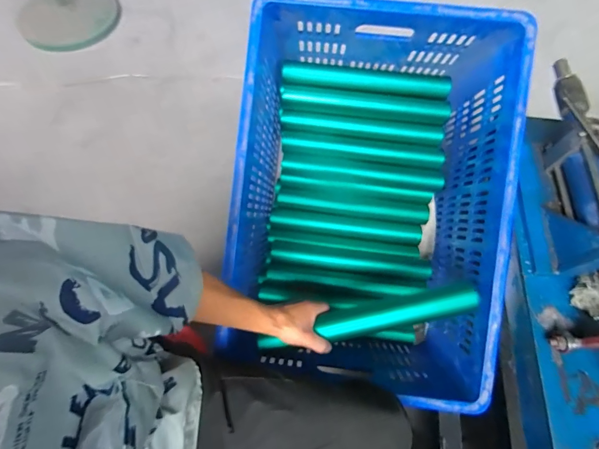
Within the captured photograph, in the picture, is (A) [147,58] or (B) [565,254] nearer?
(B) [565,254]

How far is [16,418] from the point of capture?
210 mm

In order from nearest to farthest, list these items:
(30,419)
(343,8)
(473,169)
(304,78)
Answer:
(30,419) < (343,8) < (473,169) < (304,78)

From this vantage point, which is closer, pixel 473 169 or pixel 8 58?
pixel 473 169

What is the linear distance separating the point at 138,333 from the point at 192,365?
190mm

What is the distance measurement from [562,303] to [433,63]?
49.7 centimetres

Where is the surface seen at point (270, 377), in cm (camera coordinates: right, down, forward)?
(-4.1, 22.2, 47.8)

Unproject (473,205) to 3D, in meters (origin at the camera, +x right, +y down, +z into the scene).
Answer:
(0.329, -0.036, 0.627)

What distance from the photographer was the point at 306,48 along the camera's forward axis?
680 millimetres

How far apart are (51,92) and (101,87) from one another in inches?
8.00

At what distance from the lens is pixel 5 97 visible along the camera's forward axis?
1331 mm

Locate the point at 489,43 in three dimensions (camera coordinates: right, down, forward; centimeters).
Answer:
(34.7, -33.2, 60.5)

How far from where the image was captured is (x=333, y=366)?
64.4cm

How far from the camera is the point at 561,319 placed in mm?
465

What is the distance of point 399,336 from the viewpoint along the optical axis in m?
0.734

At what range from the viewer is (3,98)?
4.370ft

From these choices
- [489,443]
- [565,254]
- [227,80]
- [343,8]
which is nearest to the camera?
[565,254]

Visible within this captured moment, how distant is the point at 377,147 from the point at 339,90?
149 millimetres

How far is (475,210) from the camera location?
618mm

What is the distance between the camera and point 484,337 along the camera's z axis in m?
0.552

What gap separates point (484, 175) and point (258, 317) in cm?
46.9

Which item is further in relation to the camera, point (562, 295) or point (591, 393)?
point (562, 295)

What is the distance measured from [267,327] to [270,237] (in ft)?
1.022
